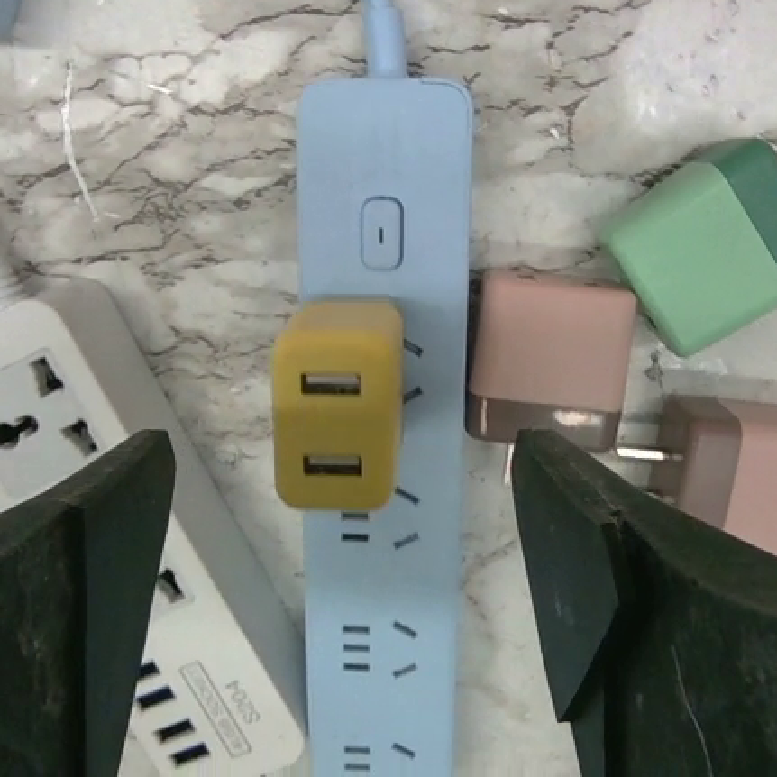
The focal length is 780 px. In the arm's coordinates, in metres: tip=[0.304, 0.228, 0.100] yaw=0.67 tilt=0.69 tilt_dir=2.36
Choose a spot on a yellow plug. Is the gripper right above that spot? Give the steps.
Yellow plug: pixel (338, 402)
Where the gripper would land: (353, 424)
Gap right in the picture ~ -0.003 m
Gap up in the picture ~ 0.005 m
Picture right, in the arm's axes = (cos(yaw), sin(yaw)) = (cos(0.67), sin(0.67)) = (0.784, 0.621)
Picture up, in the arm's axes = (-sin(yaw), cos(yaw)) = (-0.621, 0.784)
Move = gap right * picture right + gap up * picture up = -0.003 * (0.784, 0.621) + 0.005 * (-0.621, 0.784) = (-0.005, 0.002) m
New position = tip + move = (0.304, 0.228) + (-0.005, 0.002) = (0.299, 0.230) m
Length of the move = sqrt((-0.005)**2 + 0.002**2) = 0.005 m
Lined up (within 0.02 m)? 0.005 < 0.02, so yes
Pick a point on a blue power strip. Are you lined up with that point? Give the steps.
Blue power strip: pixel (386, 633)
Where the gripper would land: (353, 424)
Gap right in the picture ~ 0.003 m
Gap up in the picture ~ -0.078 m
Picture right, in the arm's axes = (cos(yaw), sin(yaw)) = (cos(0.67), sin(0.67)) = (0.784, 0.621)
Picture up, in the arm's axes = (-sin(yaw), cos(yaw)) = (-0.621, 0.784)
Move = gap right * picture right + gap up * picture up = 0.003 * (0.784, 0.621) + (-0.078) * (-0.621, 0.784) = (0.051, -0.059) m
New position = tip + move = (0.304, 0.228) + (0.051, -0.059) = (0.355, 0.169) m
Length of the move = sqrt(0.051**2 + (-0.059)**2) = 0.078 m
Lined up (within 0.02 m)? 0.078 >= 0.02, so no
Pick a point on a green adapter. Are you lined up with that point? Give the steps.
Green adapter: pixel (714, 246)
Where the gripper would land: (353, 424)
Gap right in the picture ~ 0.086 m
Gap up in the picture ~ 0.034 m
Picture right, in the arm's axes = (cos(yaw), sin(yaw)) = (cos(0.67), sin(0.67)) = (0.784, 0.621)
Picture up, in the arm's axes = (-sin(yaw), cos(yaw)) = (-0.621, 0.784)
Move = gap right * picture right + gap up * picture up = 0.086 * (0.784, 0.621) + 0.034 * (-0.621, 0.784) = (0.046, 0.080) m
New position = tip + move = (0.304, 0.228) + (0.046, 0.080) = (0.350, 0.308) m
Length of the move = sqrt(0.046**2 + 0.080**2) = 0.092 m
Lined up (within 0.02 m)? 0.092 >= 0.02, so no
